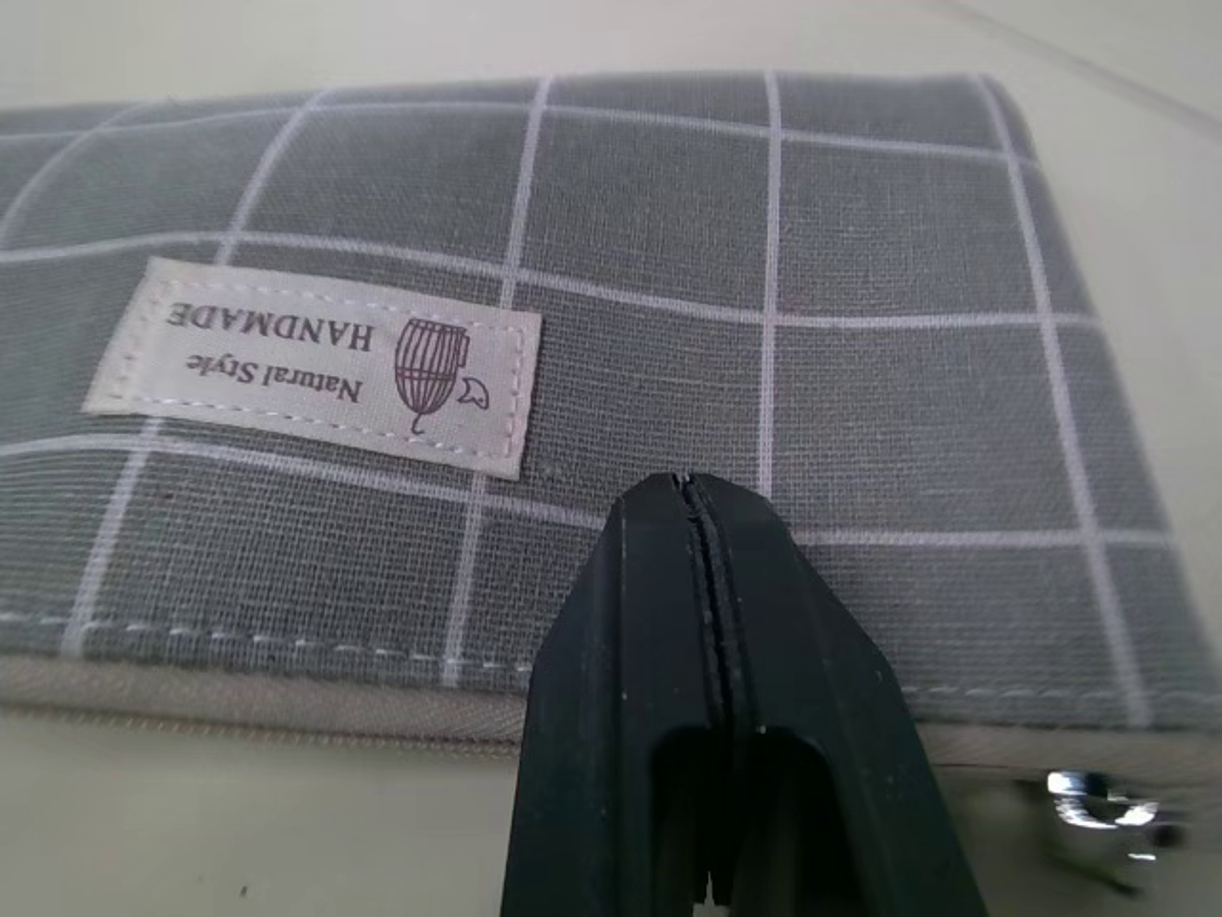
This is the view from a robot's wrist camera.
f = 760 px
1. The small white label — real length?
0.059m
